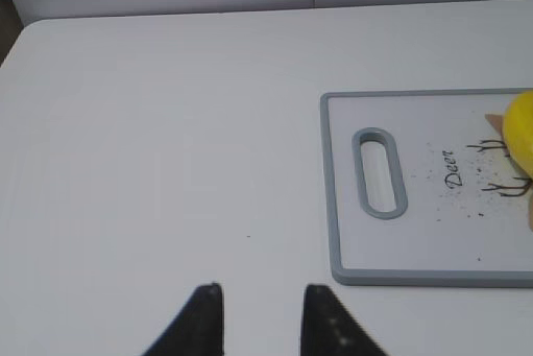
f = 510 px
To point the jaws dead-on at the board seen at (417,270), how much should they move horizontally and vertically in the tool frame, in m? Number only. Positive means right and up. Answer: (0.121, -0.123)
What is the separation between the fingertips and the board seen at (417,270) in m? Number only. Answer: 0.298
